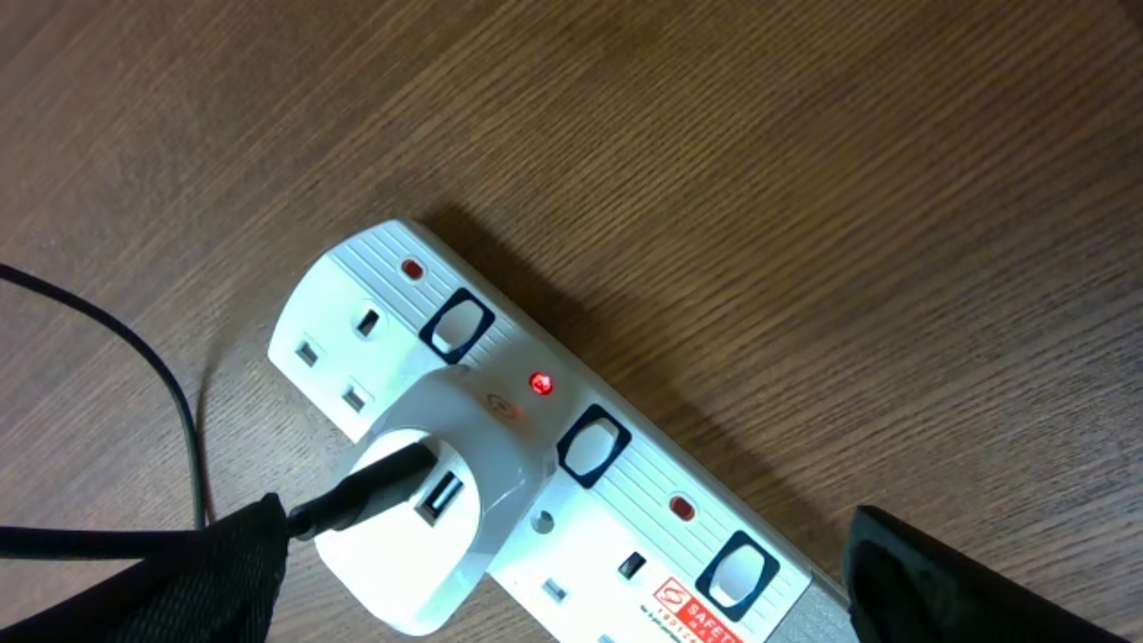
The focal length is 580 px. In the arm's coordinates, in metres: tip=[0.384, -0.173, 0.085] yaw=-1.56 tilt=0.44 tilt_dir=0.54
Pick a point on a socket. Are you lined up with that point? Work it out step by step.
Socket: at (608, 518)
Spot straight below the gripper: (628, 427)
Gap right in the picture ≈ -0.004 m
Gap up in the picture ≈ -0.025 m
Picture right, in the arm's axes = (cos(yaw), sin(yaw)) = (cos(-1.56), sin(-1.56)) = (0.011, -1.000)
Picture up, in the arm's axes = (-sin(yaw), cos(yaw)) = (1.000, 0.011)
Move = gap right · picture right + gap up · picture up = -0.004 · (0.011, -1.000) + (-0.025) · (1.000, 0.011) = (-0.025, 0.004) m
Target = tip + move = (0.384, -0.173) + (-0.025, 0.004) = (0.359, -0.169) m
Length of the move = √((-0.025)² + 0.004²) = 0.025 m
Lined up (within 0.02 m)? 0.025 ≥ 0.02, so no
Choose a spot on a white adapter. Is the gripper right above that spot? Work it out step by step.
White adapter: at (438, 501)
Spot straight below the gripper: (628, 427)
Gap right in the picture ≈ -0.040 m
Gap up in the picture ≈ -0.012 m
Picture right, in the arm's axes = (cos(yaw), sin(yaw)) = (cos(-1.56), sin(-1.56)) = (0.011, -1.000)
Picture up, in the arm's axes = (-sin(yaw), cos(yaw)) = (1.000, 0.011)
Move = gap right · picture right + gap up · picture up = -0.040 · (0.011, -1.000) + (-0.012) · (1.000, 0.011) = (-0.012, 0.040) m
Target = tip + move = (0.384, -0.173) + (-0.012, 0.040) = (0.372, -0.133) m
Length of the move = √((-0.012)² + 0.040²) = 0.042 m
Lined up (within 0.02 m)? 0.042 ≥ 0.02, so no
